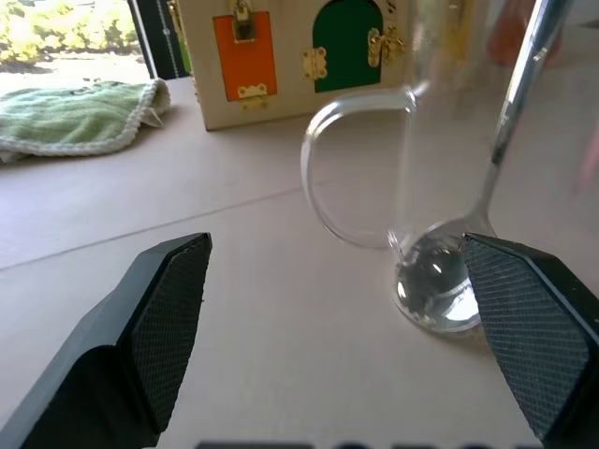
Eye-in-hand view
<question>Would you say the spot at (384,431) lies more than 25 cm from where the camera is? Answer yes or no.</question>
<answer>no</answer>
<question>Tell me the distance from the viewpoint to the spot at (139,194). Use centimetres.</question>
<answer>Maybe 26.3 cm.</answer>
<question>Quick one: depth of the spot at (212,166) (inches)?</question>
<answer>The spot at (212,166) sits about 11.4 in away.</answer>
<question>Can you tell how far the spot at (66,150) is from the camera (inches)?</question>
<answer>It's 12.6 in away.</answer>
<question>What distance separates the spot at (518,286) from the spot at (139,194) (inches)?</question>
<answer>9.7 in</answer>
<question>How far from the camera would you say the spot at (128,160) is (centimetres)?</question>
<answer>31.3 cm, roughly.</answer>
